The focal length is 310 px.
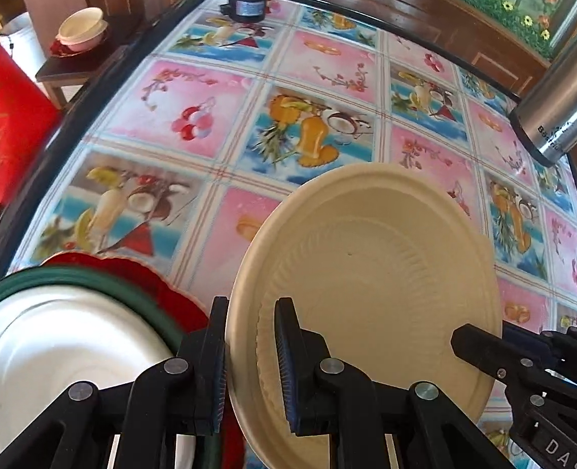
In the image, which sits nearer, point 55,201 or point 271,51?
point 55,201

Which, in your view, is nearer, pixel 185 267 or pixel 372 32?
pixel 185 267

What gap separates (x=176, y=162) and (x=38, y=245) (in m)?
0.140

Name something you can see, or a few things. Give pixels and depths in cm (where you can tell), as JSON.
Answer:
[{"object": "table", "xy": [305, 54], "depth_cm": 35.1}, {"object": "steel kettle", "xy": [574, 95]}, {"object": "small black motor", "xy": [245, 1], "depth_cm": 33.1}, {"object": "red plate", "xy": [153, 277], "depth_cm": 16.6}, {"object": "cream plate", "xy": [376, 287], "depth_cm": 15.3}]

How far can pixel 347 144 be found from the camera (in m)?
0.296

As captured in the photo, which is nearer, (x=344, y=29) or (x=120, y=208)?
(x=120, y=208)

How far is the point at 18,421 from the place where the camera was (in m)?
0.121

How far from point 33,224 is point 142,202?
0.340 ft

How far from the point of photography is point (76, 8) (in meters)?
0.790

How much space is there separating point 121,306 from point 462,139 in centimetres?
40.8

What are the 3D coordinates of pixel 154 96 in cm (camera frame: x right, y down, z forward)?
(-13.4, -14.3, 27.8)

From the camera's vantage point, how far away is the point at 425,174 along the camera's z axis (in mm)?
302

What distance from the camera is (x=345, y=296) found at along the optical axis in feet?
0.480

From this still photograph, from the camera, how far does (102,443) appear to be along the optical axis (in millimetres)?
57

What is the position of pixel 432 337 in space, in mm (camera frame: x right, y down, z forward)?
(79, 55, 150)

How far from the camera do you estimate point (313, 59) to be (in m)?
0.349

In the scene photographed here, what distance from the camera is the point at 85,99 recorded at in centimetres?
25.9

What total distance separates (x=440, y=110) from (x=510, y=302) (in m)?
0.255
